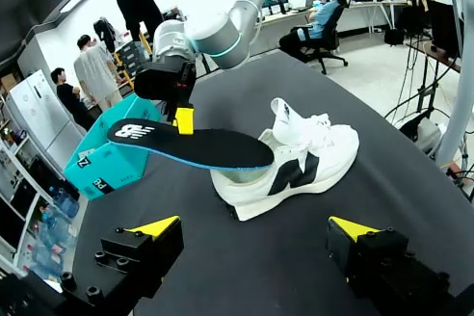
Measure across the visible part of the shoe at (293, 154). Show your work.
Real span ≈ 24.7 cm
Opposite edges: (237, 218), (327, 117)
Span in the image = √((327 - 237)² + (218 - 117)²) = 135 px
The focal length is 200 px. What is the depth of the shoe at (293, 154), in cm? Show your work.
Distance = focal length × real span / span in the image = 200 × 24.7 / 135 = 36.6 cm
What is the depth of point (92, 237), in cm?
41.0
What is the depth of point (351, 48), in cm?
280.2
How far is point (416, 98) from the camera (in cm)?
148.1
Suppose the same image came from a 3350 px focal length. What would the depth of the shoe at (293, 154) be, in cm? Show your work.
Distance = focal length × real span / span in the image = 3350 × 24.7 / 135 = 612.9 cm
